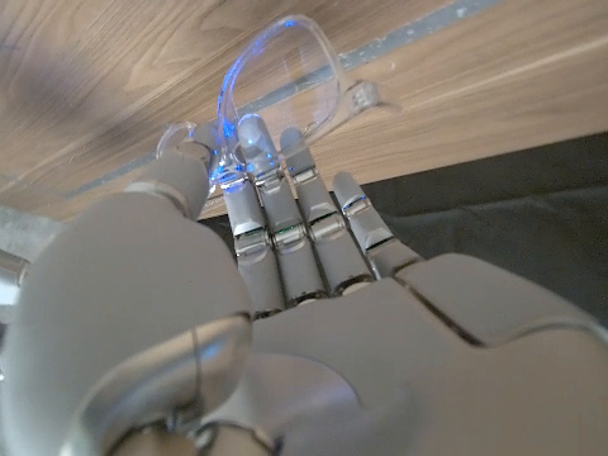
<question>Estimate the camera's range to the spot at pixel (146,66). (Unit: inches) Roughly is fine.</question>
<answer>11in</answer>
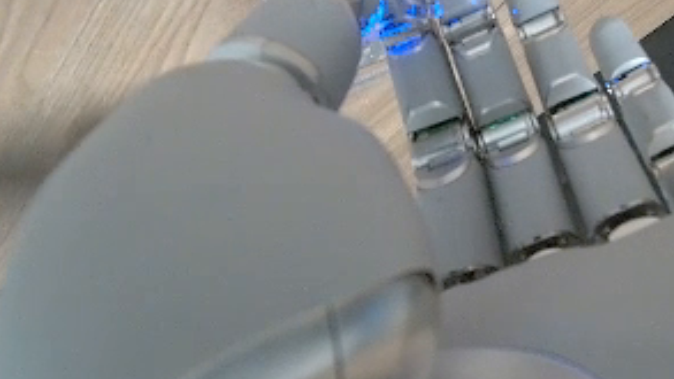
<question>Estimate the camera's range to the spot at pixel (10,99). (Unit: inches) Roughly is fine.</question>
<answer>13in</answer>
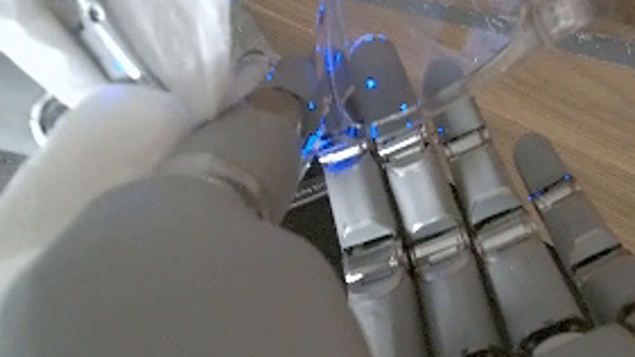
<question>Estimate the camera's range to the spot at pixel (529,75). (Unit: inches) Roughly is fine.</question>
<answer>15in</answer>
